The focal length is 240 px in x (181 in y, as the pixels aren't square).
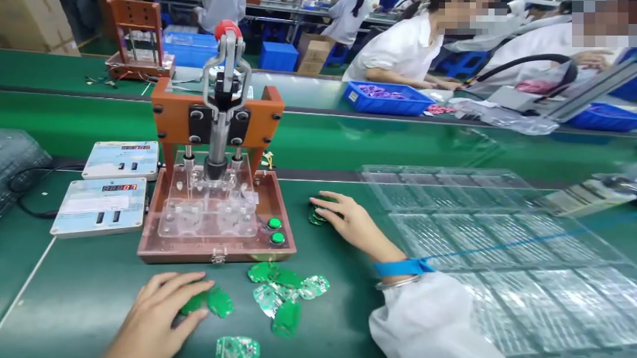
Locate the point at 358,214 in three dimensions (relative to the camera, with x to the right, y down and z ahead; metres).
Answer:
(0.053, 0.069, 0.415)

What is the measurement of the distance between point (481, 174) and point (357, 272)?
0.497 m

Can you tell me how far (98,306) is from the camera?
24.0 centimetres

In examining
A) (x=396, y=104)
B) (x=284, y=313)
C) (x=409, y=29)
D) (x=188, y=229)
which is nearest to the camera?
(x=188, y=229)

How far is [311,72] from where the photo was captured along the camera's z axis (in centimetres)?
324.3

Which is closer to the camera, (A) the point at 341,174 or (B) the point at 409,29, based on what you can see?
(A) the point at 341,174

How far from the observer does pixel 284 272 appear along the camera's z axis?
36.2cm

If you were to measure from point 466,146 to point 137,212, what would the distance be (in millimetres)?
1491

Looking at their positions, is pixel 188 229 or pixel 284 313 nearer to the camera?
pixel 188 229

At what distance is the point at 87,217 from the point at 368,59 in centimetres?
129.5

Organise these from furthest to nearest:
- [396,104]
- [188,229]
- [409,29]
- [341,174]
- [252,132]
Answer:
1. [409,29]
2. [396,104]
3. [341,174]
4. [188,229]
5. [252,132]

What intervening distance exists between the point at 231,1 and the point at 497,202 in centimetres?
323.9

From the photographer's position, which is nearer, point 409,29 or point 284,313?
point 284,313

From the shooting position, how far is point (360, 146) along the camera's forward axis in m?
1.828

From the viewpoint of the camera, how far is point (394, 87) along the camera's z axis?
3.306ft

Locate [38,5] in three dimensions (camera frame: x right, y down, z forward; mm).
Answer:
(-1663, -1418, 883)

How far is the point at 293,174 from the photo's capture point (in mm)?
596

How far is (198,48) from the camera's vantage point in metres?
1.498

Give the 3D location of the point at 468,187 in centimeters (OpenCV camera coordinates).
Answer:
(31.6, 1.9, 69.5)

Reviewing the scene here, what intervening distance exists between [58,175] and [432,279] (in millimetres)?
595

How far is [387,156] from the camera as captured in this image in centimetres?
191.8

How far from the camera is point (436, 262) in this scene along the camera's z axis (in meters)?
0.495

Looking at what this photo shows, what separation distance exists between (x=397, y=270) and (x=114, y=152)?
50.9 cm
